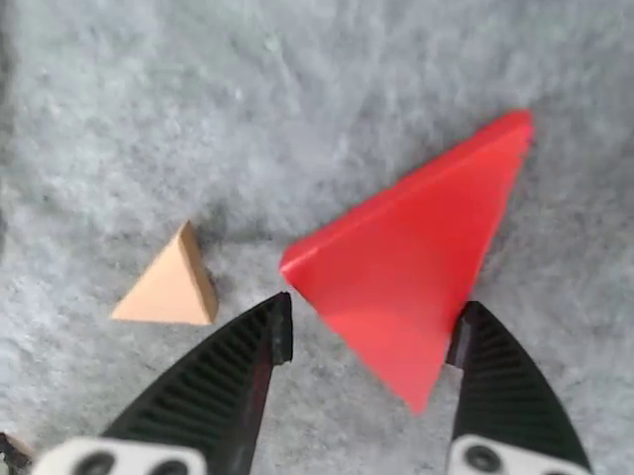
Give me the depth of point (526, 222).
Around 11.0 centimeters
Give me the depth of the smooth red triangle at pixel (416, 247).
Around 10.9 centimeters
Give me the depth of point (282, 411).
Around 17.0 centimeters
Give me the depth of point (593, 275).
Around 11.5 centimeters
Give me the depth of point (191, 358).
Around 9.8 centimeters
